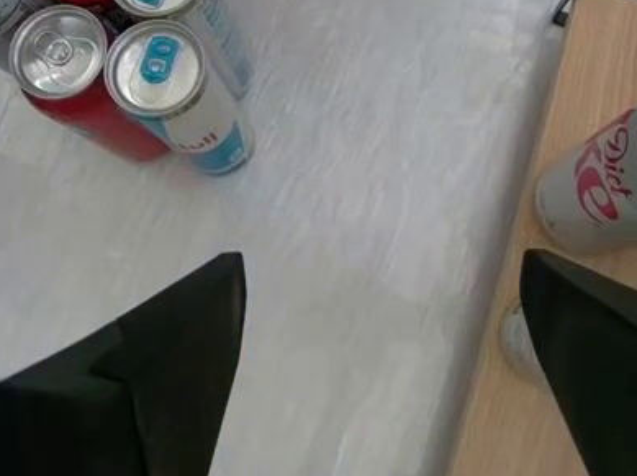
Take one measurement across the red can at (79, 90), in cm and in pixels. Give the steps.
Actual size ≈ 9.1 cm
Edges: (39, 11), (110, 149)
Size in pixels = √((110 − 39)² + (149 − 11)²) = 155 px
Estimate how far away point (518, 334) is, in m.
0.31
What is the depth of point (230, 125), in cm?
32.5
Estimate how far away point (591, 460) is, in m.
0.08
